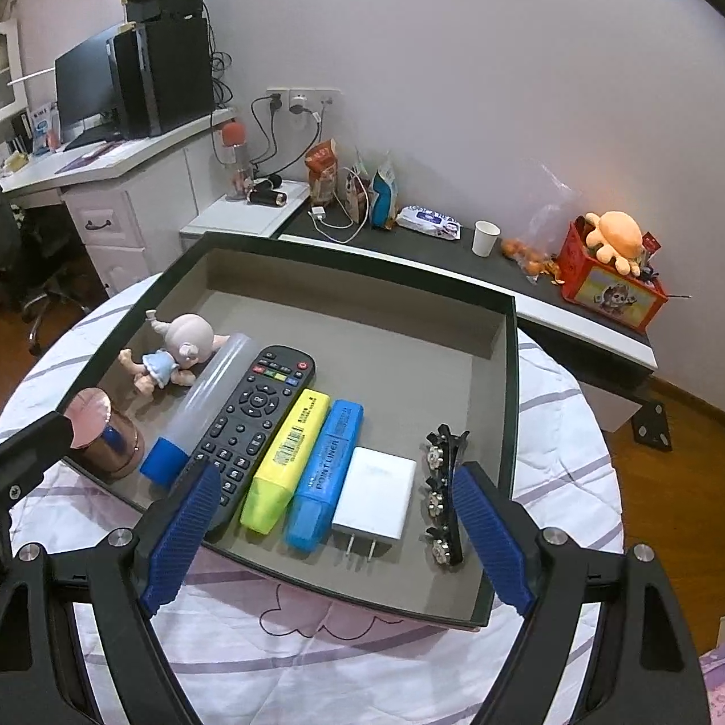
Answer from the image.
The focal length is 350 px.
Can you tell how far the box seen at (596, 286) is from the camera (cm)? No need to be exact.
about 75 centimetres
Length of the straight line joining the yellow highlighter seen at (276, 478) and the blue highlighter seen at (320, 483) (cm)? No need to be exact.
about 3 centimetres
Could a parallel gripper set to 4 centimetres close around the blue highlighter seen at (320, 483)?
yes
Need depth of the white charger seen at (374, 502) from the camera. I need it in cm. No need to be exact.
about 19 centimetres
